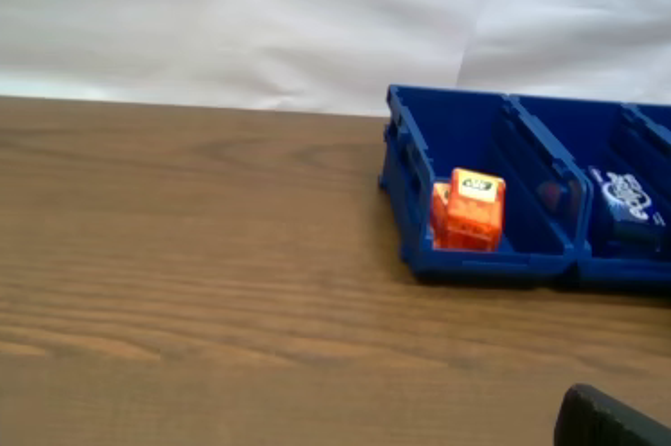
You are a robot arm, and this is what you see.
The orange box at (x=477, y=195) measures 3.6 centimetres across.
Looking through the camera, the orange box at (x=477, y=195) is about 39.9 centimetres away.
